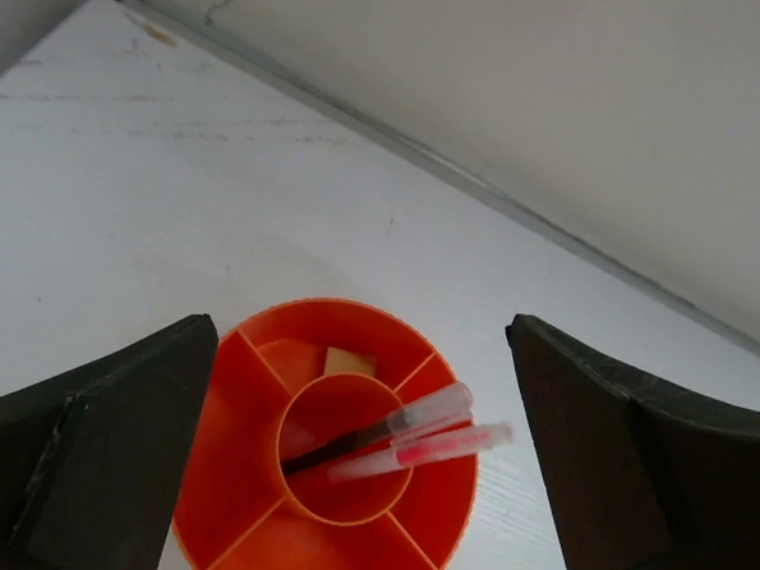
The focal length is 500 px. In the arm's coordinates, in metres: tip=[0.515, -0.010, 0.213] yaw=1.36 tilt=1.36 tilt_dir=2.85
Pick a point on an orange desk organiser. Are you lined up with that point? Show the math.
Orange desk organiser: pixel (243, 515)
Spot straight below the gripper: (311, 382)
Offset right in the picture ≈ -0.021 m
Offset up in the picture ≈ -0.051 m
Picture right, in the arm's axes = (cos(yaw), sin(yaw)) = (cos(1.36), sin(1.36)) = (0.209, 0.978)
Picture up, in the arm's axes = (-sin(yaw), cos(yaw)) = (-0.978, 0.209)
Move = offset right · picture right + offset up · picture up = -0.021 · (0.209, 0.978) + (-0.051) · (-0.978, 0.209) = (0.045, -0.031) m
Goal = tip + move = (0.515, -0.010) + (0.045, -0.031) = (0.560, -0.041) m
Length of the move = √(0.045² + (-0.031)²) = 0.055 m
Lined up (within 0.02 m)? 0.055 ≥ 0.02, so no
